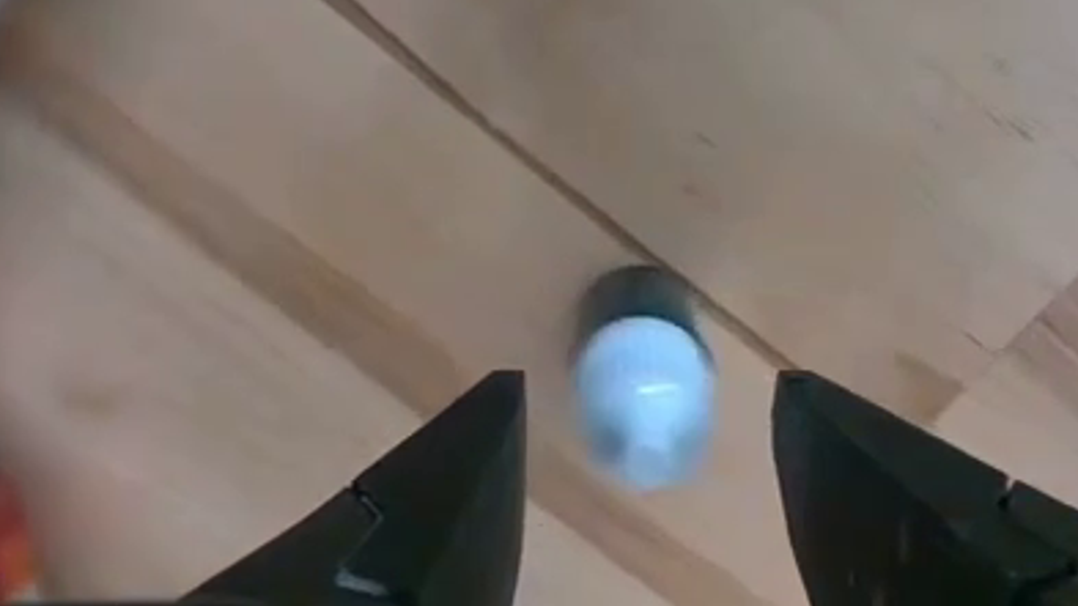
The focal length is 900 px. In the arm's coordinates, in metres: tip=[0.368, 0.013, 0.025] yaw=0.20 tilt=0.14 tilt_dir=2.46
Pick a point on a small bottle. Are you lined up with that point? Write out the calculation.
Small bottle: at (645, 366)
Going straight down, the gripper lands at: (673, 415)
Error right in the image ≈ -0.004 m
Error up in the image ≈ 0.005 m
Image right, in the arm's axes = (cos(yaw), sin(yaw)) = (cos(0.20), sin(0.20)) = (0.980, 0.199)
Image up, in the arm's axes = (-sin(yaw), cos(yaw)) = (-0.199, 0.980)
Move = error right × image right + error up × image up = -0.004 × (0.980, 0.199) + 0.005 × (-0.199, 0.980) = (-0.005, 0.004) m
New position = tip + move = (0.368, 0.013) + (-0.005, 0.004) = (0.363, 0.017) m
Distance to move = √((-0.005)² + 0.004²) = 0.006 m
Lined up (within 0.02 m)? 0.006 < 0.02, so yes
